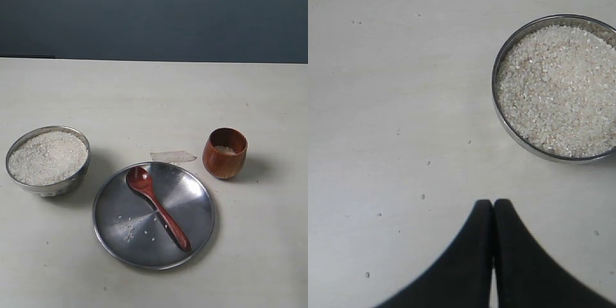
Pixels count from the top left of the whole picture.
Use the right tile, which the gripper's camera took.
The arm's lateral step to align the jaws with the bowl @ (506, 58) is 14 millimetres to the right.
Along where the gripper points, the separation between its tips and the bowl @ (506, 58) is 200 millimetres.
